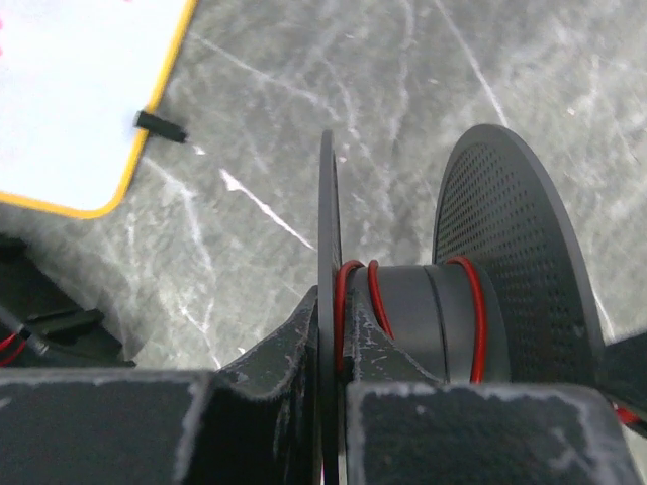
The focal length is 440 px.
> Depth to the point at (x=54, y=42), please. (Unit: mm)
293 mm
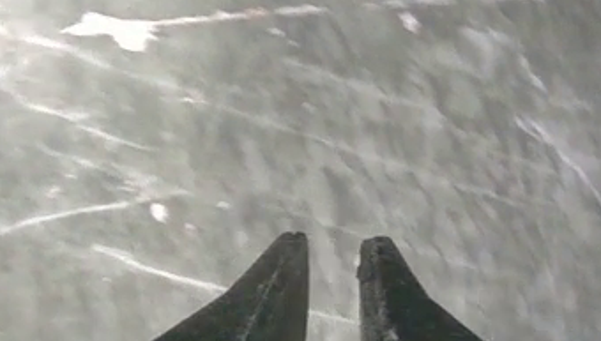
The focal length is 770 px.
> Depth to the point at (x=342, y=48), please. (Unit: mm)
350 mm
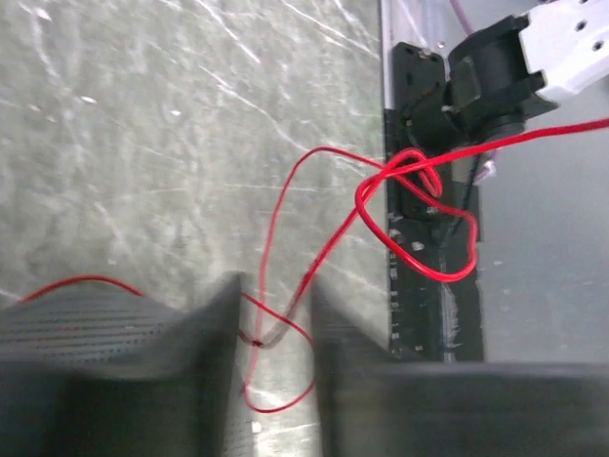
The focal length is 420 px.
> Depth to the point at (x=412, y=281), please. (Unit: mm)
427 mm
